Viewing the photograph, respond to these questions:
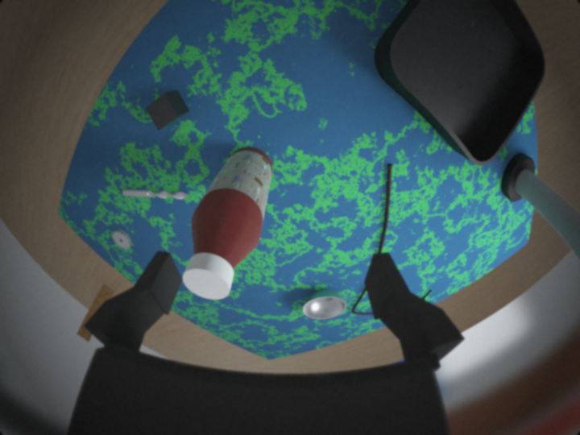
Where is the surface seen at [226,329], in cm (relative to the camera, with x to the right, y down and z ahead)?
(-16.5, 29.3, 51.9)

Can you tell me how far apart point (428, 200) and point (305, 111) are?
0.218 m

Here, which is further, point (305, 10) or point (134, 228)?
point (134, 228)

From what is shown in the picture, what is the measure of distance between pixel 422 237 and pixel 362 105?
0.237m

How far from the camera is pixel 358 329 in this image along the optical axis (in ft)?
1.683

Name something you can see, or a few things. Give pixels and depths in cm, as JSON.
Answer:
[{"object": "bottle", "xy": [228, 222], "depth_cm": 14.4}, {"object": "gear", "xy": [122, 238], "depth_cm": 32.9}, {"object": "block", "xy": [167, 109], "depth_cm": 19.0}, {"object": "tray", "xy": [464, 69], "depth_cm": 17.1}, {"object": "bowl", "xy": [324, 304], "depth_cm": 42.2}]

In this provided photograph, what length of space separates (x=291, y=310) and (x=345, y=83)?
423mm

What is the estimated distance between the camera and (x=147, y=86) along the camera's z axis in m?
0.197

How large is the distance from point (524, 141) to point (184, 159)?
0.533 meters

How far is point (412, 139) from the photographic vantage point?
0.236m

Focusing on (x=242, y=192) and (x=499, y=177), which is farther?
(x=499, y=177)

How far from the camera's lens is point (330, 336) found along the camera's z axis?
1.741 feet

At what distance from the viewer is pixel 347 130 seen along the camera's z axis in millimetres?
235

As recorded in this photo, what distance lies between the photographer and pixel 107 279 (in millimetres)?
1929

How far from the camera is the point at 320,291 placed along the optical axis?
1.264 ft

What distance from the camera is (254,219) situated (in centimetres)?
15.9

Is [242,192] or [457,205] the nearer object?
[242,192]

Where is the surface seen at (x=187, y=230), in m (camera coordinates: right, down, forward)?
(-0.160, 0.021, 0.324)
